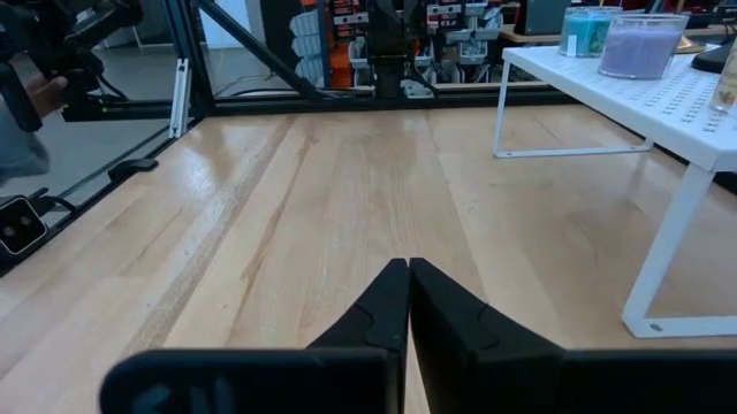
depth of point (499, 315) - 6.9cm
sensor-to-point (146, 397) distance - 3.6cm
point (377, 245) vs point (301, 332) nearer - Point (301, 332)
point (377, 245) → point (499, 315) length - 27.9cm
